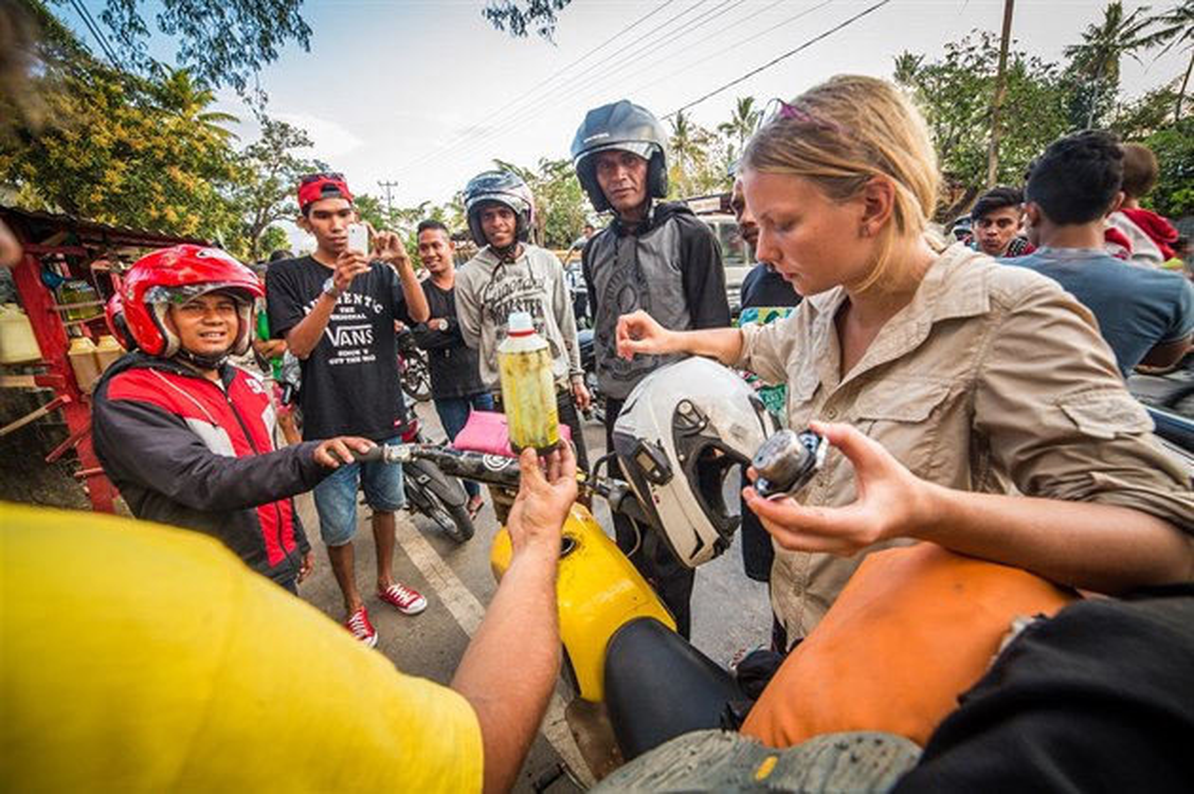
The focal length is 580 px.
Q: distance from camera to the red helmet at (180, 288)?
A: About 1.055 m.
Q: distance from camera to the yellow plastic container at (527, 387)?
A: About 0.878 m.
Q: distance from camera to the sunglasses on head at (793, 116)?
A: About 0.761 m.
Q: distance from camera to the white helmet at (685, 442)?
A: About 0.913 m.
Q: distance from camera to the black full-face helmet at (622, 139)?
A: About 1.481 m.
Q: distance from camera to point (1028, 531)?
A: About 0.555 m.
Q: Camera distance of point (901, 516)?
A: About 0.537 m.
